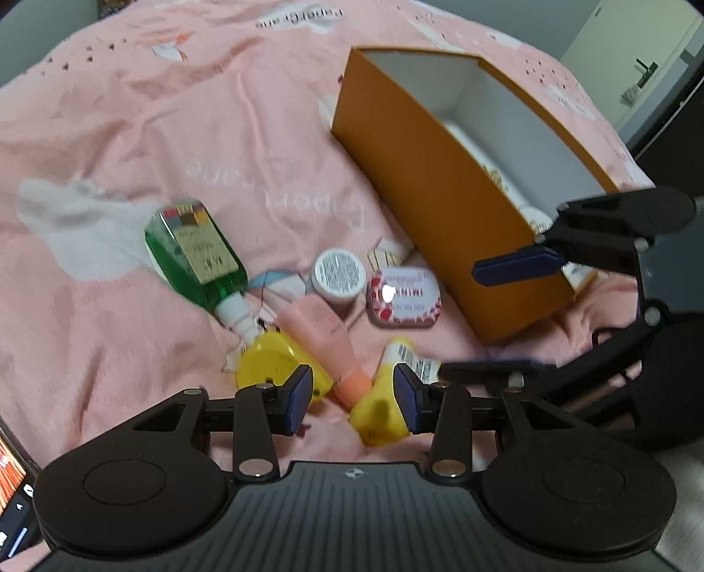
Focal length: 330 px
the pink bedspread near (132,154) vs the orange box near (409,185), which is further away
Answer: The orange box.
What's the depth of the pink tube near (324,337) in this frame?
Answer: Roughly 0.210 m.
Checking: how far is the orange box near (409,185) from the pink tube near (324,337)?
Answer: Roughly 0.159 m.
